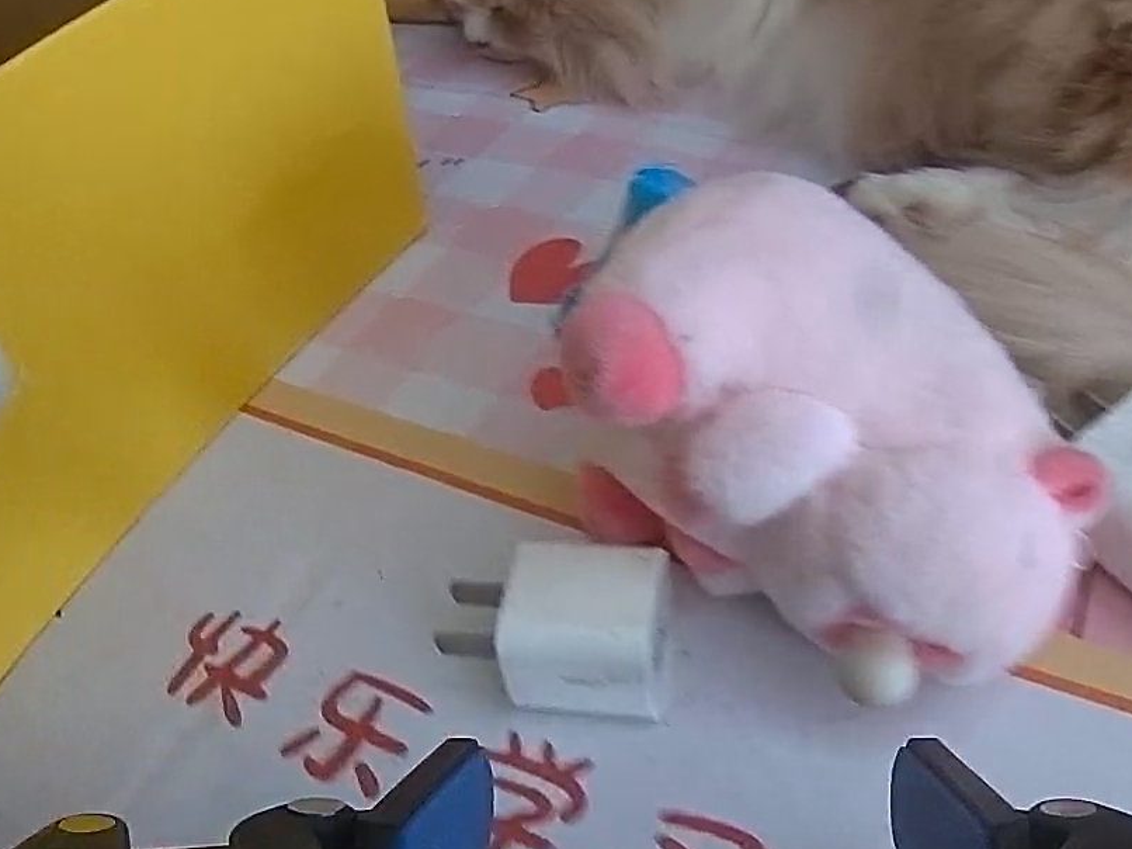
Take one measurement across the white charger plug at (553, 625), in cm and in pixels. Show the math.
Actual size ≈ 3.2 cm
Endpoints: (547, 711), (561, 540)
Apparent size = √((561 − 547)² + (711 − 540)²) = 172 px
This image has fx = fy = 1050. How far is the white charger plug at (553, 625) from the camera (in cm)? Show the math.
Distance from the camera = focal length × actual size / apparent size = 1050 × 3.2 / 172 = 19.5 cm
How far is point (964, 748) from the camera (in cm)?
19.3
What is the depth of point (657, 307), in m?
0.167
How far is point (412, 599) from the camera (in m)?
0.223
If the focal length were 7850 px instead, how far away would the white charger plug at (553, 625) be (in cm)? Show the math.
Distance from the camera = focal length × actual size / apparent size = 7850 × 3.2 / 172 = 146.0 cm
